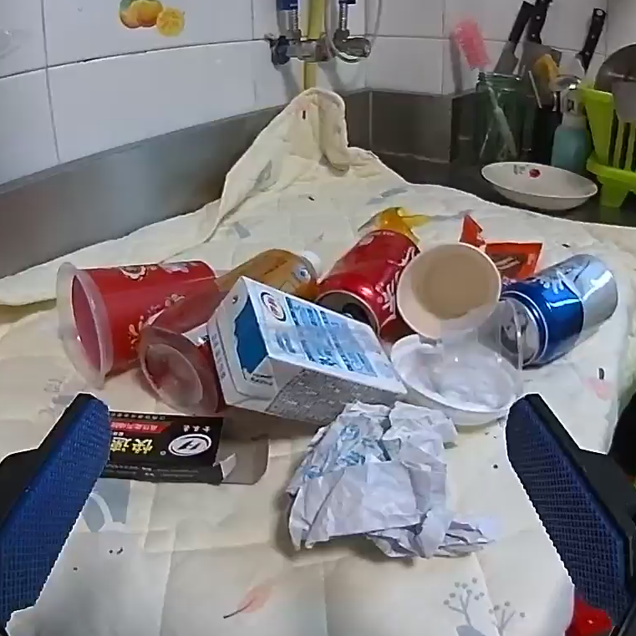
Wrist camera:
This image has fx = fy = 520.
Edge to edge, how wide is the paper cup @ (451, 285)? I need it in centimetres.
It's about 7.6 cm across.
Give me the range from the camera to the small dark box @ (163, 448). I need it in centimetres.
Estimated at 27.1 cm.
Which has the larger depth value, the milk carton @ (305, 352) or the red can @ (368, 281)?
My answer is the red can.
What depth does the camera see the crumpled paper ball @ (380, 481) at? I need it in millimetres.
216 mm or so.
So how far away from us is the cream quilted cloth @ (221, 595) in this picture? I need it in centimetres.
The depth is 20.7 cm.
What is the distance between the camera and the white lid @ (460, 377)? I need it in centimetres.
The depth is 34.7 cm.
